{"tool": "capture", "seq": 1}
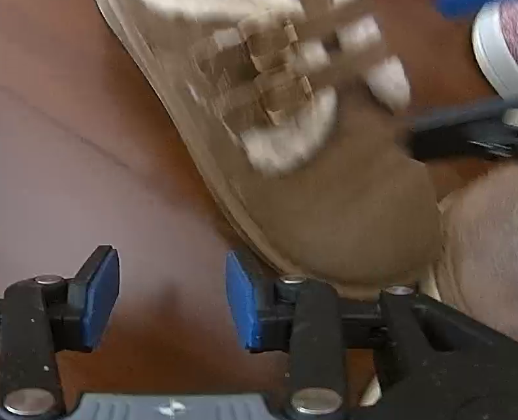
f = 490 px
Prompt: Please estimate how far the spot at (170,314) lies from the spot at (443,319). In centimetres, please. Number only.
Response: 13.2

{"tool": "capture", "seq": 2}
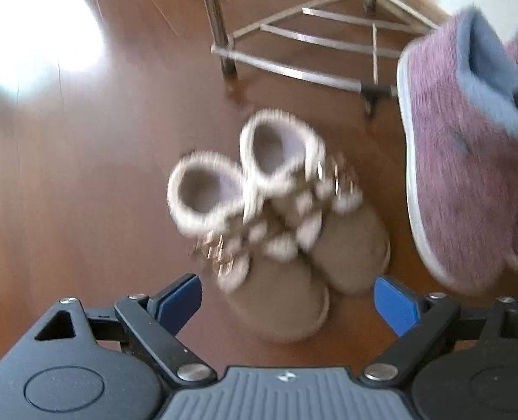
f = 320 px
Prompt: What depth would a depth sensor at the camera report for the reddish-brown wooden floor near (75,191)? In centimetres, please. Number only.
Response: 45.1

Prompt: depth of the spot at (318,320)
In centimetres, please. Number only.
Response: 34.0

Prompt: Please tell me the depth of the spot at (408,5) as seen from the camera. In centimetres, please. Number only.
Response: 47.8

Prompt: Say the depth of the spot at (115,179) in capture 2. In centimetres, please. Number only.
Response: 44.9

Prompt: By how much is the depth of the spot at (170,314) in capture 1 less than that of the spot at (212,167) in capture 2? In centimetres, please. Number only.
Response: 17.1

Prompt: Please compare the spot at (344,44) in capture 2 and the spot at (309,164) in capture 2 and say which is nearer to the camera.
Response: spot at (309,164) in capture 2

